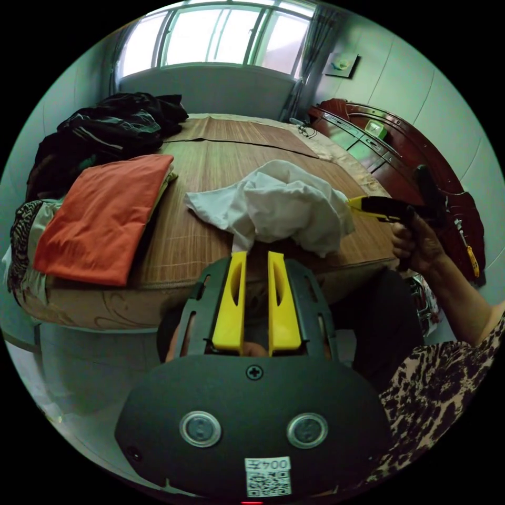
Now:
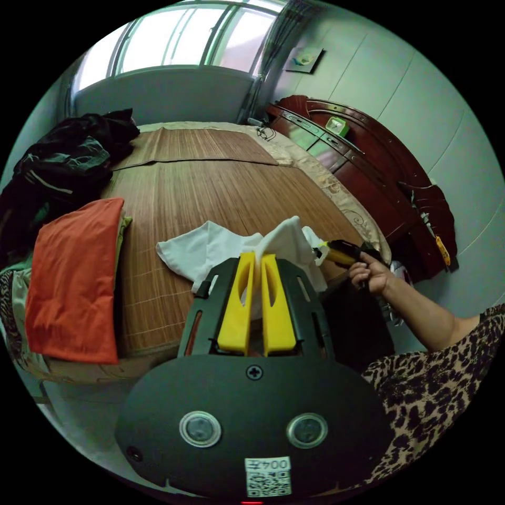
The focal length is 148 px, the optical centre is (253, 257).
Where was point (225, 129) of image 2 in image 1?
[268, 124]
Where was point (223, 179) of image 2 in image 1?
[267, 160]
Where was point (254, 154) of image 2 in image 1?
[296, 146]
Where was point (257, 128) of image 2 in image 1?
[299, 126]
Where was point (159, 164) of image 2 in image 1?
[206, 141]
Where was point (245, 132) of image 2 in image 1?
[287, 129]
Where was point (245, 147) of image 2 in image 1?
[287, 140]
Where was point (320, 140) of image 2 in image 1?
[359, 141]
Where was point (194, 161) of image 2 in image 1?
[239, 143]
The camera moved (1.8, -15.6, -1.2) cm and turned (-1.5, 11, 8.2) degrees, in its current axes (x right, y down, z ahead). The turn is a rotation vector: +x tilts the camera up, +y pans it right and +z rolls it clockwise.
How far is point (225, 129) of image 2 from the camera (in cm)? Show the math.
Same point in image 1: (268, 124)
Lens distortion: too large to triangulate
Depth by eye ≈ 131.5 cm
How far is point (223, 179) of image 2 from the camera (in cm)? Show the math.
Same point in image 1: (267, 160)
Lens distortion: too large to triangulate
Depth by eye ≈ 76.6 cm
